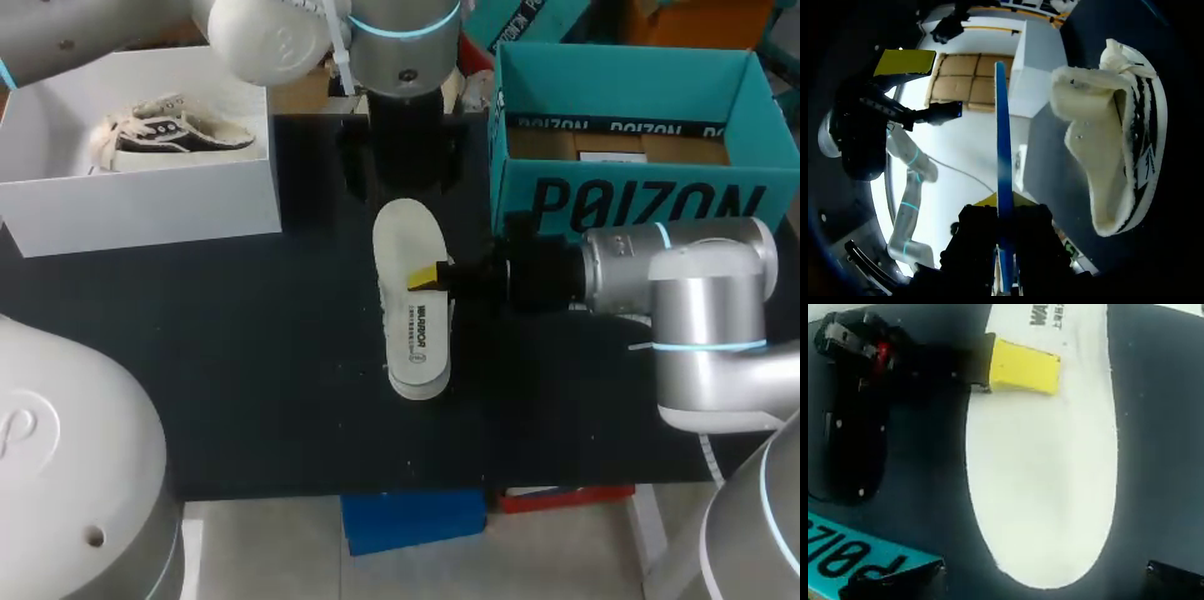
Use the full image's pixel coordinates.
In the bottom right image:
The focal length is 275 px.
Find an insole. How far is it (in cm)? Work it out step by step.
Pixel: (1041, 410)
Endpoints: (969, 404), (1113, 404)
Span in the image = 1113 - 969 = 144 px
Real span: about 7.9 cm
Depth = focal length * real span / span in the image = 275 * 7.9 / 144 = 15.1 cm
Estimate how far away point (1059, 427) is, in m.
0.144
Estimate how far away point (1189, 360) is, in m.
0.300
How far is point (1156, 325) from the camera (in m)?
0.294
